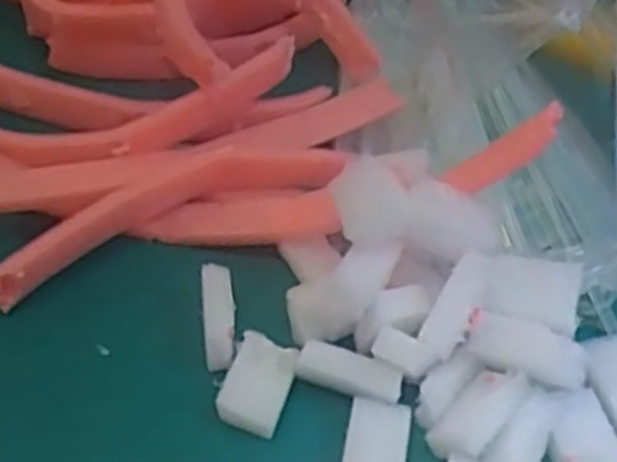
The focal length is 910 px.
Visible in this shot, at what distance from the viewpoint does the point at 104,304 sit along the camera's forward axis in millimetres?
484

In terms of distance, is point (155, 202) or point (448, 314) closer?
point (448, 314)

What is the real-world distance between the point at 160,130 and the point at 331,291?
0.543 ft

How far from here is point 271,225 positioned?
516 mm

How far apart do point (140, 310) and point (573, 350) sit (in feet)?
0.720

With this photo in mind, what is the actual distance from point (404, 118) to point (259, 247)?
14.1 cm

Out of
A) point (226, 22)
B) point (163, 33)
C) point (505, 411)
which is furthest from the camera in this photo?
point (226, 22)

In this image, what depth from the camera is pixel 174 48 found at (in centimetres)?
54.7

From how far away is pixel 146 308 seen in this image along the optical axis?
481 mm

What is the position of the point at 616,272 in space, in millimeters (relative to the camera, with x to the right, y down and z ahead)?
(160, 22, 486)

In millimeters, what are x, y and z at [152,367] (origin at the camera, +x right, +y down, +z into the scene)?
(-79, 69, 458)

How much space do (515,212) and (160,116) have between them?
0.228 meters

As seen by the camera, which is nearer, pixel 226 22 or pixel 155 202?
pixel 155 202

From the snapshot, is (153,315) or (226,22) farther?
(226,22)

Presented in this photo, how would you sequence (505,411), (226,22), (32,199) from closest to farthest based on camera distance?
(505,411)
(32,199)
(226,22)

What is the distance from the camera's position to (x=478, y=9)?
21.54 inches

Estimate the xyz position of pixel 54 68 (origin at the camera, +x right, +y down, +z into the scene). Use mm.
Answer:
(-175, -112, 620)

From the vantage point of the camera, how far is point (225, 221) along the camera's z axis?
525 millimetres

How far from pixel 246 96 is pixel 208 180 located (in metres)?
0.069

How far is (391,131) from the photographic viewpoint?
1.953ft

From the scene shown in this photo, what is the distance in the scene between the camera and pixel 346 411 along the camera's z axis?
446mm

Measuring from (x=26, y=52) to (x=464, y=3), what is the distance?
0.301 m

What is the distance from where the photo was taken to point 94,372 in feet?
1.497
